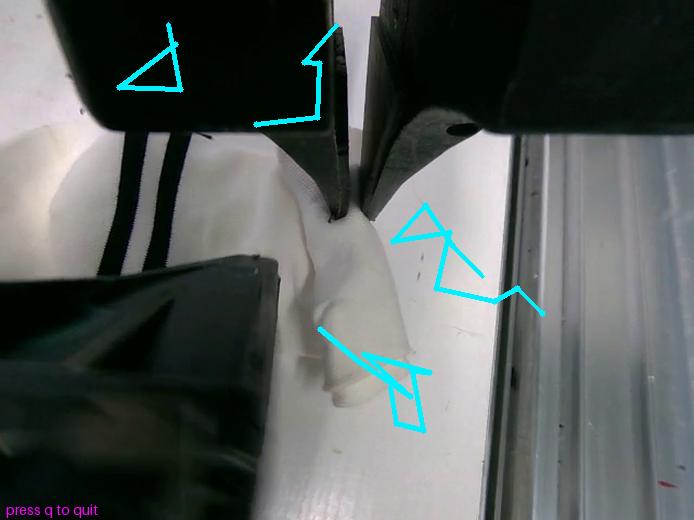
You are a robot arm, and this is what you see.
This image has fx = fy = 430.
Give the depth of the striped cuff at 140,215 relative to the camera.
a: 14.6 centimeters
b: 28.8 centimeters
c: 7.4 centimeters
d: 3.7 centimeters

a

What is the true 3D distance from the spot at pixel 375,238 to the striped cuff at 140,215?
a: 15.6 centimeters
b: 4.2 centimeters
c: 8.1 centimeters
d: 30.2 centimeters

c

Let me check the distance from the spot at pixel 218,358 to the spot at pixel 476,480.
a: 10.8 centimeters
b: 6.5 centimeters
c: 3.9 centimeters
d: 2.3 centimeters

a

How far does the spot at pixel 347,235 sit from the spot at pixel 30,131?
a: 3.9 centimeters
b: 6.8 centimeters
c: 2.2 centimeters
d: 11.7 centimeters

d

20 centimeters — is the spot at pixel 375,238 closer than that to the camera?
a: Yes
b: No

a

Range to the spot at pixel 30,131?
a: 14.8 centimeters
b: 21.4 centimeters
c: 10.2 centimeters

a

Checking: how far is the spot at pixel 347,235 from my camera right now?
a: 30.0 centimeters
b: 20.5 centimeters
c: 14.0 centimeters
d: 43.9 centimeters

c

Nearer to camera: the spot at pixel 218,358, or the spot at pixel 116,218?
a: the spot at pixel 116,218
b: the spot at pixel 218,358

b

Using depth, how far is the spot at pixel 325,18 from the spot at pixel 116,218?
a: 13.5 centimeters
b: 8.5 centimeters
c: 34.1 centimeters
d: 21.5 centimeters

a

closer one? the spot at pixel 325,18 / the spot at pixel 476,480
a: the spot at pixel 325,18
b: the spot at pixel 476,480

a

